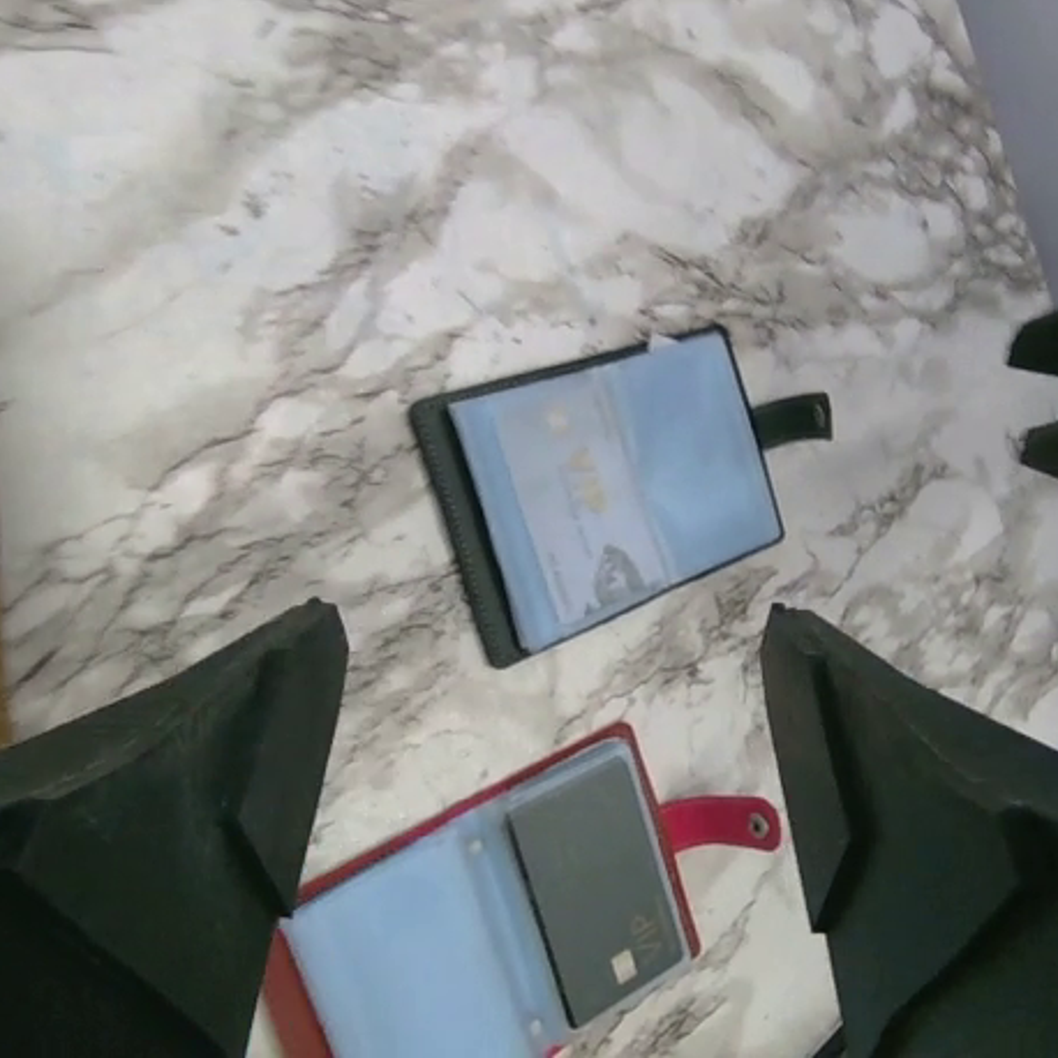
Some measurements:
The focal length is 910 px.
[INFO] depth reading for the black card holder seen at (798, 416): 410 millimetres
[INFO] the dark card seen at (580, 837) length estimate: 87 millimetres
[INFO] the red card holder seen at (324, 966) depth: 288 millimetres
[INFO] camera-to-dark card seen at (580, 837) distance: 339 millimetres
